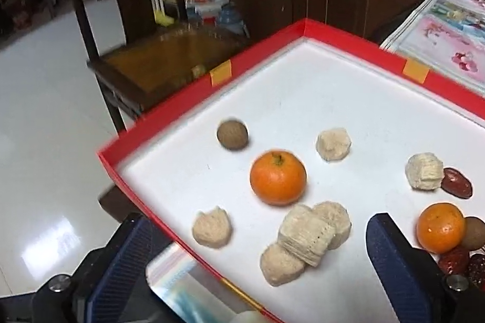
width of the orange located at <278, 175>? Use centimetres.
Roughly 3 cm.
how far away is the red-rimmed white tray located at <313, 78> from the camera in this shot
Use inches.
12 in.
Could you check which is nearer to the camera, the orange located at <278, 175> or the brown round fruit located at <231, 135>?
Should be the orange.
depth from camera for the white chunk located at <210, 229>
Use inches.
7 in, roughly.
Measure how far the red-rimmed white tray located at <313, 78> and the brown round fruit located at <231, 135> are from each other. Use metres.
Looks like 0.12 m.
